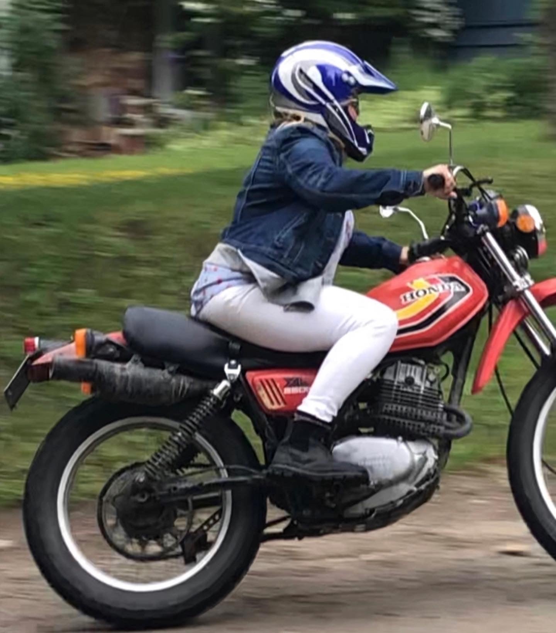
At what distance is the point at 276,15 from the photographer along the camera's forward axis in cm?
1784

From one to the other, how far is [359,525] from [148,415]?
77 centimetres

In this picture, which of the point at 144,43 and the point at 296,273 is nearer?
the point at 296,273

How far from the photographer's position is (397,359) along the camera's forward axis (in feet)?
15.8

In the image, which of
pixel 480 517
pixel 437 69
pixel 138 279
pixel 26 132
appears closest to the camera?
pixel 480 517

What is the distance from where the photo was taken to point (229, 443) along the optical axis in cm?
479

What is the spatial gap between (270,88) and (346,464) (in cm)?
128

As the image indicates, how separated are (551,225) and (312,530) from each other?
4.51m

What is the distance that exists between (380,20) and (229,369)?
13985 mm

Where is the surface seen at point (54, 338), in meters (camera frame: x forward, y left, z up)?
(7.69, 1.16, -0.12)

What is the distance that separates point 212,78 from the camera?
1783 cm

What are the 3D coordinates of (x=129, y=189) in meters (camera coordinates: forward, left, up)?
(9.63, 0.97, 0.83)

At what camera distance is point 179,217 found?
8.93 m

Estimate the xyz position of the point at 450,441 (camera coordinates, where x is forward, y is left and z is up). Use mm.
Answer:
(4848, -566, -411)

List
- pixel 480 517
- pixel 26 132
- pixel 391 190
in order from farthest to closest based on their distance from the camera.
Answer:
pixel 26 132
pixel 480 517
pixel 391 190

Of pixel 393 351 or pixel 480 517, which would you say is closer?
pixel 393 351

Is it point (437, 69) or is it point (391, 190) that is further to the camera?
point (437, 69)

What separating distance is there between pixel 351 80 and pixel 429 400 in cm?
106

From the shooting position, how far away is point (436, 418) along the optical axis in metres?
4.77

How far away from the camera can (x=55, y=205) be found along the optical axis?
358 inches

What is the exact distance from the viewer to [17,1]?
15867mm

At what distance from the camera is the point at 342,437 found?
4.81 metres

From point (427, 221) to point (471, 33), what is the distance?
1061 centimetres
